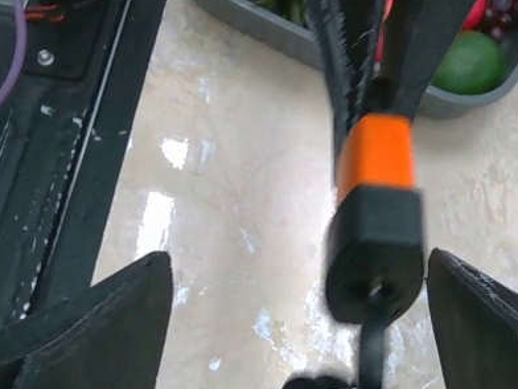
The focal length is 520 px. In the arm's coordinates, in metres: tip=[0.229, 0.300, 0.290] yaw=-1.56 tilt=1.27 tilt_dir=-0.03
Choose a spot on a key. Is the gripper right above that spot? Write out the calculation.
Key: pixel (371, 331)
Where the gripper would land: (261, 357)
Offset right in the picture: about 0.014 m
Offset up in the picture: about -0.023 m (as if seen from straight overhead; perspective puts the point's pixel above the landing spot)
Picture right, in the arm's axes = (cos(yaw), sin(yaw)) = (cos(-1.56), sin(-1.56)) = (0.011, -1.000)
Picture up, in the arm's axes = (-sin(yaw), cos(yaw)) = (1.000, 0.011)
Move = offset right * picture right + offset up * picture up = 0.014 * (0.011, -1.000) + (-0.023) * (1.000, 0.011) = (-0.023, -0.014) m
Goal = tip + move = (0.229, 0.300) + (-0.023, -0.014) = (0.206, 0.286) m
Distance to move = sqrt((-0.023)^2 + (-0.014)^2) = 0.027 m
Lined up (within 0.02 m)? 0.027 >= 0.02, so no
